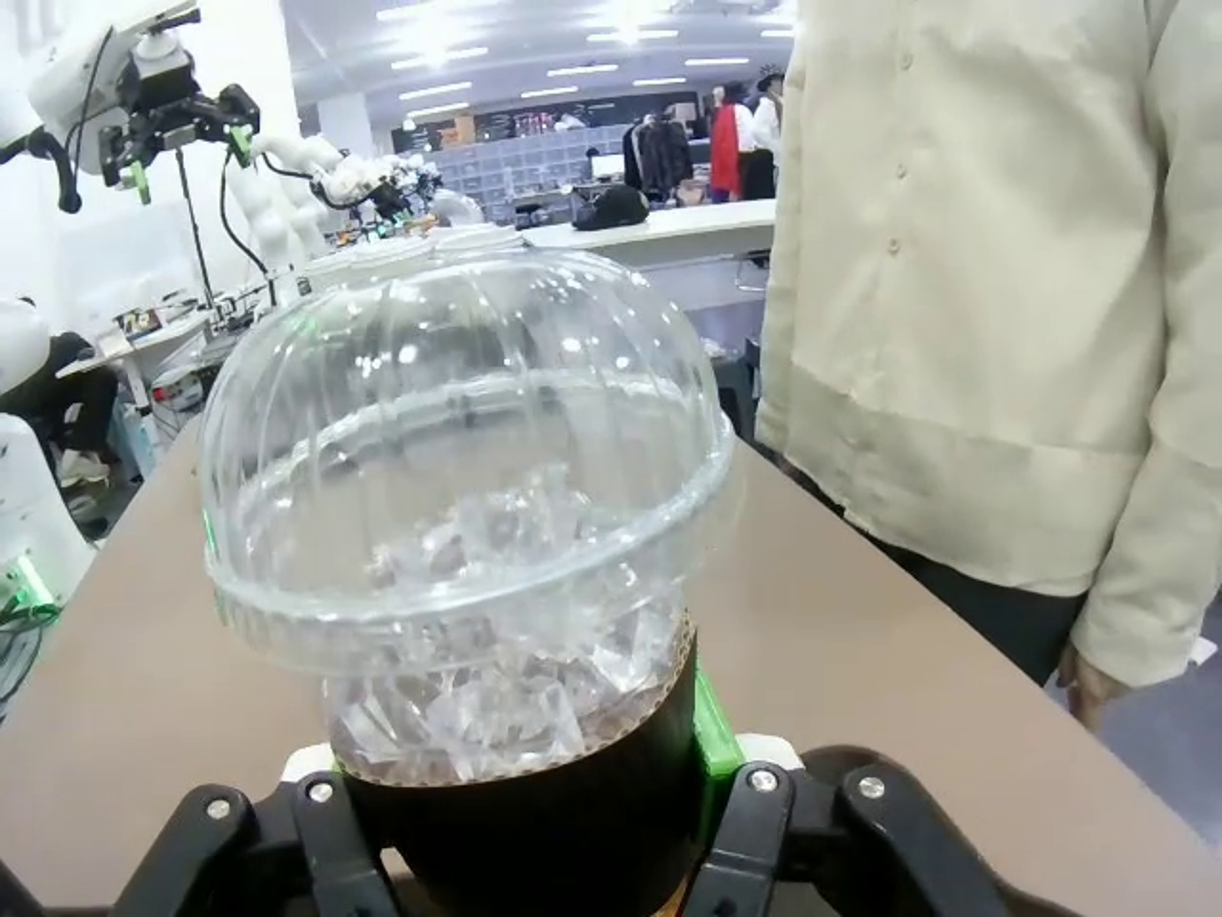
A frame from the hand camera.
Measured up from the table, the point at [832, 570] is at 0 in.
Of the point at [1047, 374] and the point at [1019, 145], the point at [1047, 374] is lower.
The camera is 9 in above the table.
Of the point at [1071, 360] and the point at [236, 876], the point at [1071, 360] is lower.
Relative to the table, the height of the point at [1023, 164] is 8 in.
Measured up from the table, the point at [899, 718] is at 0 in.
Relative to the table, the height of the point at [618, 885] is 5 in.
